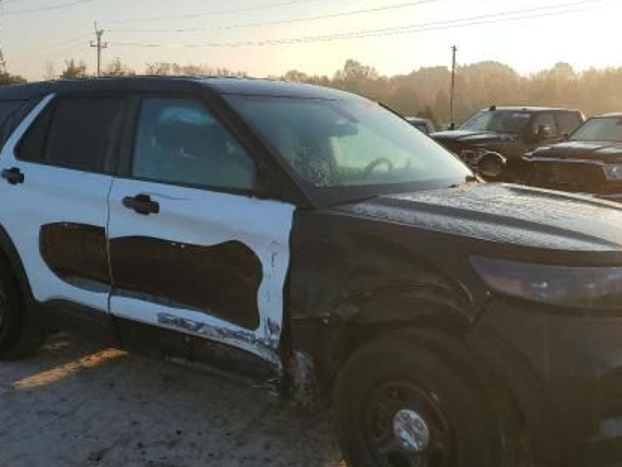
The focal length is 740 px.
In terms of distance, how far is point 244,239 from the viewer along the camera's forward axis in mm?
3406

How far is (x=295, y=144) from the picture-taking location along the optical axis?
3.65 m

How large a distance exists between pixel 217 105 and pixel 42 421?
6.49ft

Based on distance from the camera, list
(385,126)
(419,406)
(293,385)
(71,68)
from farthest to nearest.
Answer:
(71,68), (385,126), (293,385), (419,406)

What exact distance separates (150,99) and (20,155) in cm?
112

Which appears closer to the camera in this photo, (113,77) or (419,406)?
(419,406)

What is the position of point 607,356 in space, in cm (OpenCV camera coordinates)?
(102, 42, 251)

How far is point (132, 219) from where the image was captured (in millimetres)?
3892

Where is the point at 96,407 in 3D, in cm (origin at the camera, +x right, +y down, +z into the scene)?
(-123, 101, 429)

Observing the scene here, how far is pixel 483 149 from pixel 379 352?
9.53 meters

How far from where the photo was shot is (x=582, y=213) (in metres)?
3.24

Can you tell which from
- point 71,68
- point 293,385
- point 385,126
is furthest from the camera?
point 71,68

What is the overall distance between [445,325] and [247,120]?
1466 mm

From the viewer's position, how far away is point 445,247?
2799mm

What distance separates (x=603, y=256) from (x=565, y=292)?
0.22 meters

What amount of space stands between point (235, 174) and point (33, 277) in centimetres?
170

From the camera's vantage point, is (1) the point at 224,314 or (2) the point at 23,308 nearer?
(1) the point at 224,314

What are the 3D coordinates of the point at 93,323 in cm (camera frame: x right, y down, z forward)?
(-121, 51, 419)

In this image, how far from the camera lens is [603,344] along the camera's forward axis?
2.53m

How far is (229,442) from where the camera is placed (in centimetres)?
381

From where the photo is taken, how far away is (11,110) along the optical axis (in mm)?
4877

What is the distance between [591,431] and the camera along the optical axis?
2.52 metres
